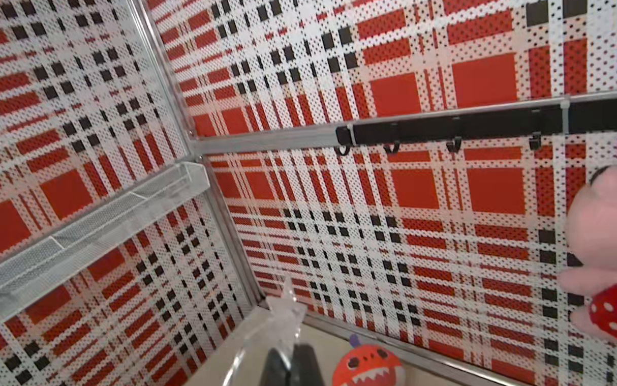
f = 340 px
Let me know the depth of pixel (x=212, y=338). I need it in inches. Roughly is fine.
37 inches.

Give me the difference in range between pixel (x=275, y=126) and pixel (x=605, y=5), the first being farther. I need it in inches. Roughly is fine.
13 inches.

For this image, determine the depth of pixel (x=338, y=64). I need it in inches. Roughly is fine.
21 inches.

Please give distance of pixel (x=504, y=10) from pixel (x=605, y=5). I need it in inches. Roughly is fine.
3 inches.

Check whether the distance from the camera to pixel (x=395, y=10) is below 12 inches. (Y/N)
N.

What's the distance between pixel (x=395, y=10) and pixel (x=212, y=338)? I need it in inches. Roughly is fine.
34 inches.

